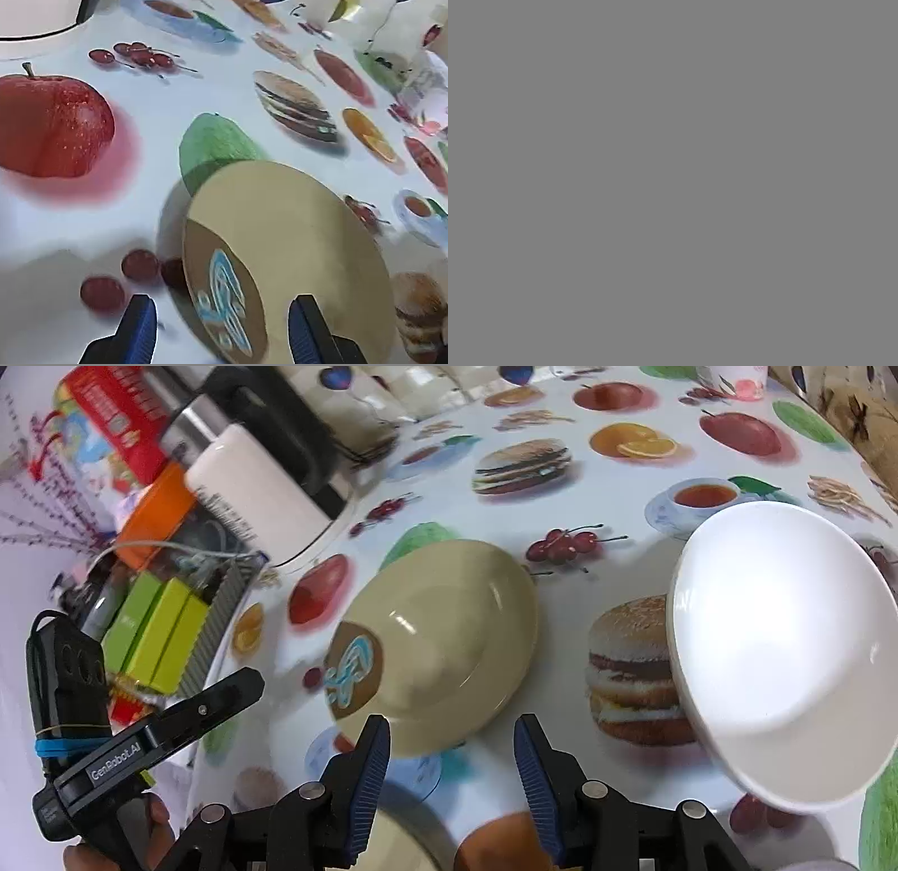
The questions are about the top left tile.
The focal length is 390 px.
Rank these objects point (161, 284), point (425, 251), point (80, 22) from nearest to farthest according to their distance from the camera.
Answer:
point (161, 284), point (80, 22), point (425, 251)

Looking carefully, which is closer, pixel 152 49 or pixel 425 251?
pixel 152 49

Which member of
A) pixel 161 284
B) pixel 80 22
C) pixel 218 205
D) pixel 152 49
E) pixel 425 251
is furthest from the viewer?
pixel 425 251

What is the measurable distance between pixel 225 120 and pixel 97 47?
110 millimetres

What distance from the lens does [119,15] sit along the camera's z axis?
30.5 cm

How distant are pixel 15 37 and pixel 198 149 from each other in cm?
14.0

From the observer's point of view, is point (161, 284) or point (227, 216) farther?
point (227, 216)

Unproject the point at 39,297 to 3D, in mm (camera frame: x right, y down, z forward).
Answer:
(-79, 48, 149)

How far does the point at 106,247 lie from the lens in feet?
0.591

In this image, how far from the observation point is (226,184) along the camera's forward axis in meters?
0.221

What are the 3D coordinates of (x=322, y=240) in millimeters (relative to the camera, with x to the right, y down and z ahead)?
(64, 38, 247)

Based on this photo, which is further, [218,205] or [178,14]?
[178,14]

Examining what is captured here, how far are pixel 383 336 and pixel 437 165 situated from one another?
0.348 metres

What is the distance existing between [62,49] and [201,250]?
0.561 feet

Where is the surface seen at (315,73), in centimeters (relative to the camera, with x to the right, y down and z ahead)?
(10.5, -12.6, 43.2)

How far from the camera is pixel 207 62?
1.067 ft

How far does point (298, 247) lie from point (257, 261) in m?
0.036

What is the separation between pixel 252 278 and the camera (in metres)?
0.203

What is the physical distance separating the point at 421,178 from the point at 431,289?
160 millimetres

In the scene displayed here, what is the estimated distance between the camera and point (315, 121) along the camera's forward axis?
35.8 centimetres

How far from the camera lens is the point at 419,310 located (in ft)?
0.904

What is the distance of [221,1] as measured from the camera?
0.424 meters

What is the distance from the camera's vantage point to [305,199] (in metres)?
0.254
